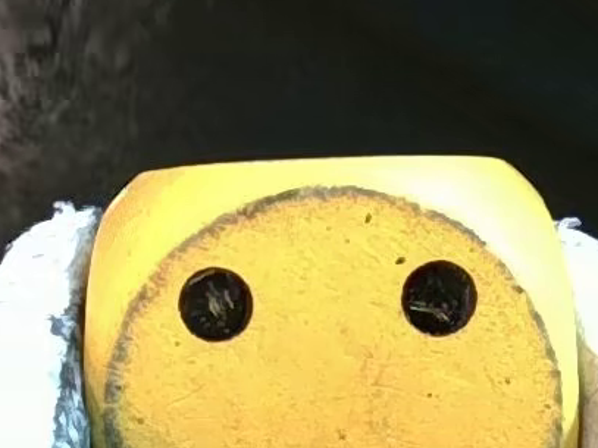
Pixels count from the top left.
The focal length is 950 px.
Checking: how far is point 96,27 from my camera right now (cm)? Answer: 27.0
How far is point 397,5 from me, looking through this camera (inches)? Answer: 10.8
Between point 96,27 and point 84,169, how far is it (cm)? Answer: 4.1
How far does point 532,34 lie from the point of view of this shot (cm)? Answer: 28.0
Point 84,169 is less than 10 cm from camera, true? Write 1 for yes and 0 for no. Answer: 0
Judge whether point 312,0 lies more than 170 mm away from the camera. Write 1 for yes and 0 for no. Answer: 1
